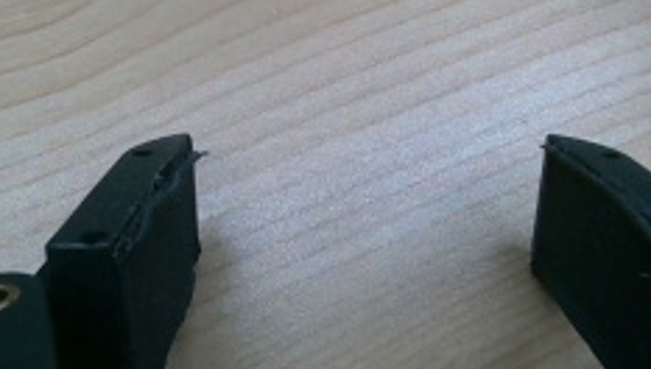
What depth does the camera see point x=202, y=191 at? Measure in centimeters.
~11cm
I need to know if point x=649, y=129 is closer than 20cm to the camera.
yep
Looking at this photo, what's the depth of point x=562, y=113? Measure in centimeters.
~12cm
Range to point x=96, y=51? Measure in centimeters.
~13cm
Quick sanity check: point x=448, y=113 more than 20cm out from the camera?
nope
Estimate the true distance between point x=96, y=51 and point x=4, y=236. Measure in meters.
~0.04m
